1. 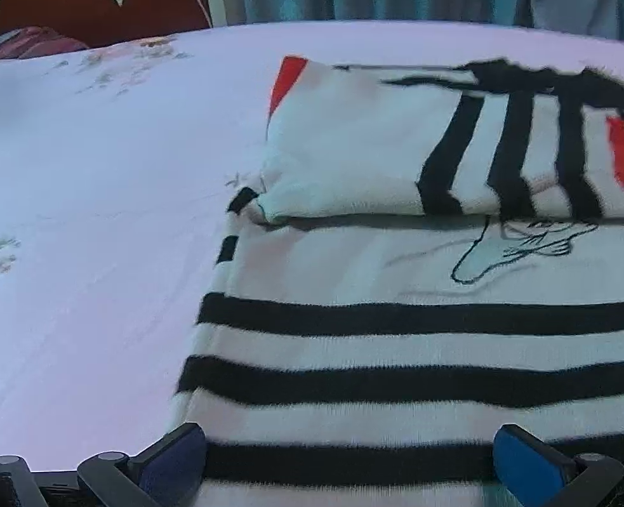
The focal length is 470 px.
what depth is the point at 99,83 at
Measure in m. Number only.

0.425

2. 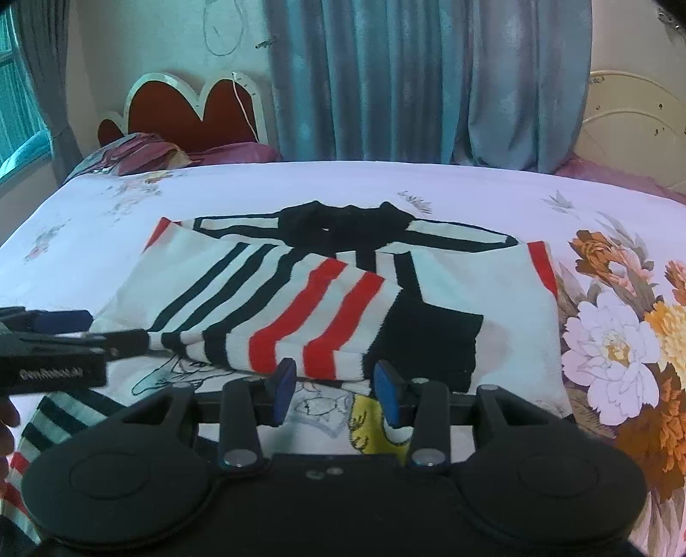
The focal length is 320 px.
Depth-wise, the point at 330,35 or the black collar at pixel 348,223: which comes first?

black collar at pixel 348,223

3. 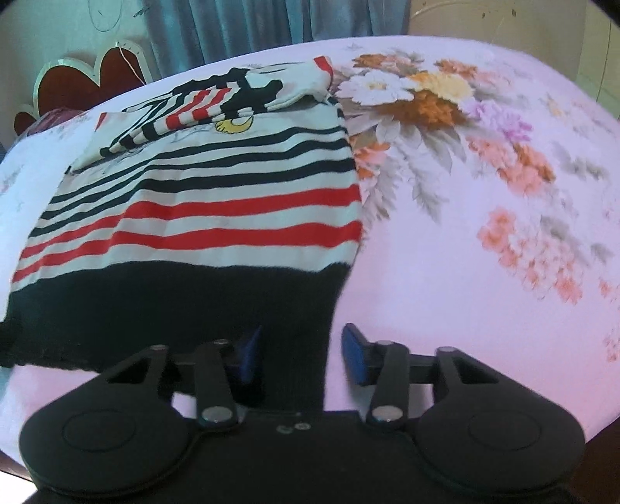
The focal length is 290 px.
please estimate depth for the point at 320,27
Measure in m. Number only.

1.155

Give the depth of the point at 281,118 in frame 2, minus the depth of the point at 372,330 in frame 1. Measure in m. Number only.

1.248

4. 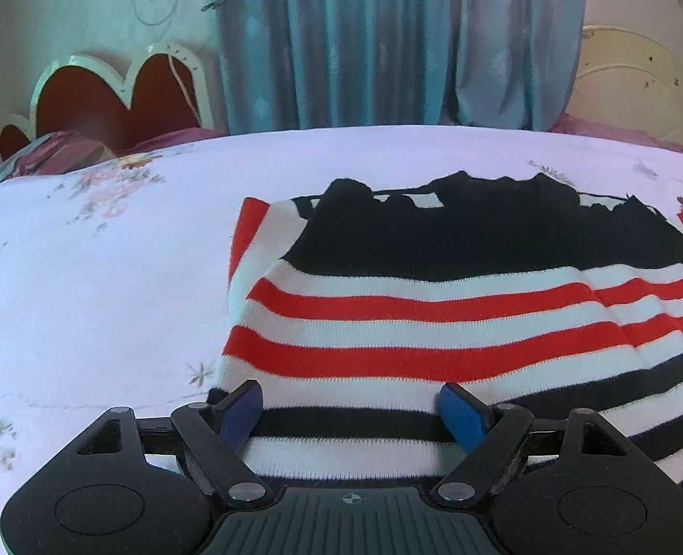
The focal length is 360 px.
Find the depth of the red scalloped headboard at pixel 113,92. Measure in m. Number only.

1.206

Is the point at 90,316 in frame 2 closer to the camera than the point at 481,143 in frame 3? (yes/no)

yes

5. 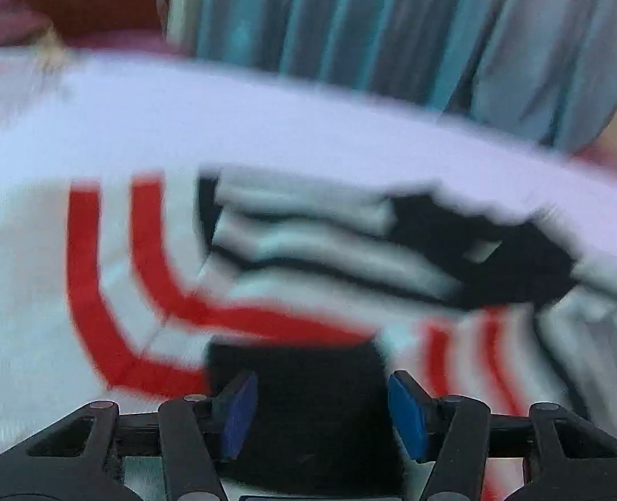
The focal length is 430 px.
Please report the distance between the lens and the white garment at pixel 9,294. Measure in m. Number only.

0.153

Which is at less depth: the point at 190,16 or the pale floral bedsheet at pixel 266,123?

pale floral bedsheet at pixel 266,123

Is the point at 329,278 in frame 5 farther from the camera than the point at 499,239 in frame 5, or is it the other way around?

point at 499,239 in frame 5

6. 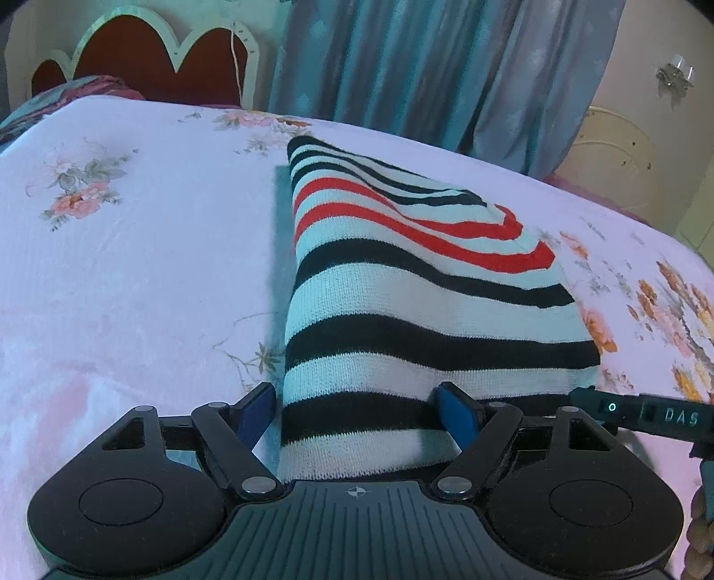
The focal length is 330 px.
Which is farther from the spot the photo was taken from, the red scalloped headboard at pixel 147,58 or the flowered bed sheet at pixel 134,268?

red scalloped headboard

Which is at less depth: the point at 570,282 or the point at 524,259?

point at 524,259

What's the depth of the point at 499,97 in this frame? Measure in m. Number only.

1.195

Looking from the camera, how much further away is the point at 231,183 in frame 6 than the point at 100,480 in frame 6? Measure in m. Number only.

0.239

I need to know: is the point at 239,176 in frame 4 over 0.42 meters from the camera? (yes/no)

no

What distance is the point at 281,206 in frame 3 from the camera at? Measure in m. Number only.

0.208

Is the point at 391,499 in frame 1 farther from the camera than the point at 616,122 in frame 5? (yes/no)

no

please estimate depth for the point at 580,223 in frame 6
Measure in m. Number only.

0.470

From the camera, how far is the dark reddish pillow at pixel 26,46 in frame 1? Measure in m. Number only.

1.200

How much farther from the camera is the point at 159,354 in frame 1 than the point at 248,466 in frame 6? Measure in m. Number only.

0.094

